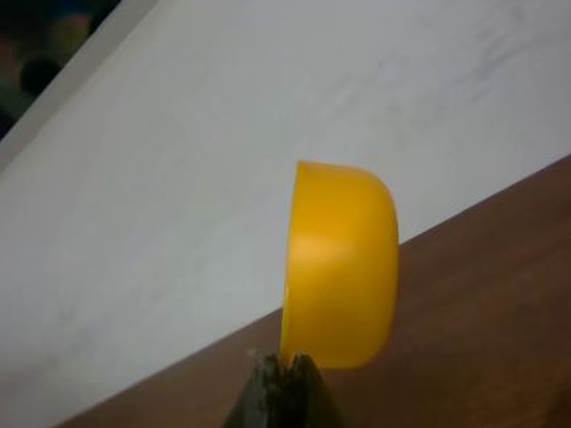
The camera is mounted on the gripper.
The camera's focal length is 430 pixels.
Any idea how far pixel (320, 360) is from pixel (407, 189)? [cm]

39.4 cm

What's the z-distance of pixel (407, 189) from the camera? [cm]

47.4 cm

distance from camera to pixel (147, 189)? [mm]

500 mm

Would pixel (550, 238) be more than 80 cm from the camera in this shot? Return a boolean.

false

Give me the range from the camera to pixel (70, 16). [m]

0.417 m

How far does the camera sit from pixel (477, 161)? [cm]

44.9 cm

